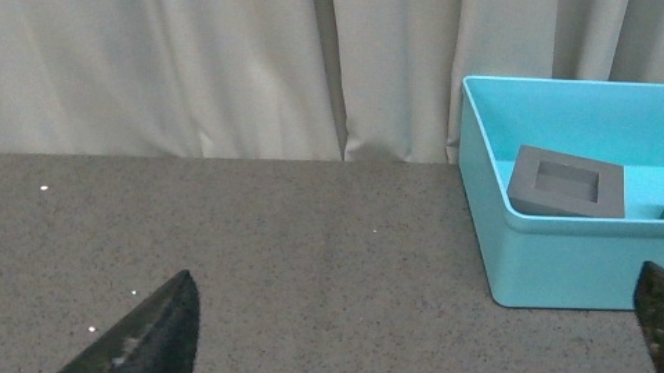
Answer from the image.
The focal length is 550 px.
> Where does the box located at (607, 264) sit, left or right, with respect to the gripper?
Right
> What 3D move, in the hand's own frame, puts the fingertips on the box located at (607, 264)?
17.9 centimeters to the right, 19.5 centimeters down, 24.9 centimeters forward
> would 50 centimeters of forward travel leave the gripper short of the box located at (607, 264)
No
